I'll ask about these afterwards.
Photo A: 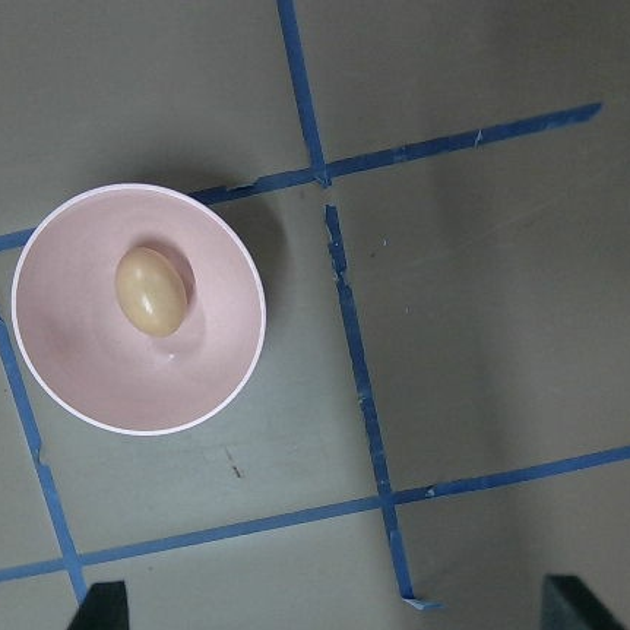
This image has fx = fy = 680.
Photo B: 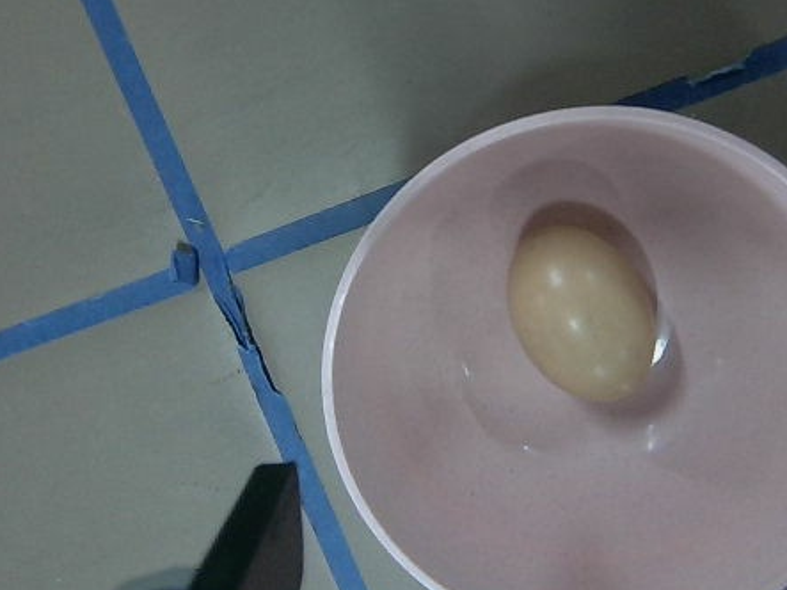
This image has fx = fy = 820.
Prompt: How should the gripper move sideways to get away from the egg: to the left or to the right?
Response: Left.

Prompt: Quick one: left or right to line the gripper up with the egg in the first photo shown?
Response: Left.

